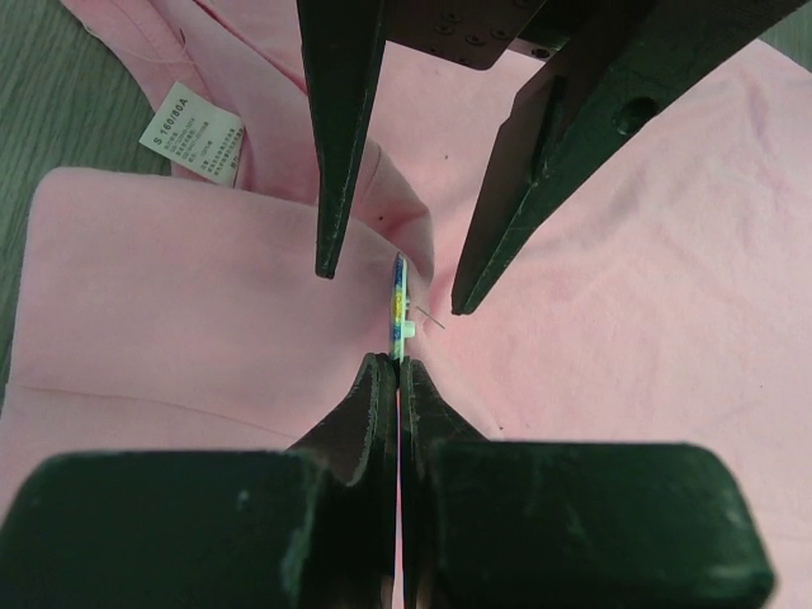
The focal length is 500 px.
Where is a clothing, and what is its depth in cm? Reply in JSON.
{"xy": [650, 317], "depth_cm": 29.7}
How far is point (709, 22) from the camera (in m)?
0.09
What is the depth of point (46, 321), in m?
0.18
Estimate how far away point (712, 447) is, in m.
0.30
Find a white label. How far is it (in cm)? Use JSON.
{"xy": [190, 132], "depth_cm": 21.6}
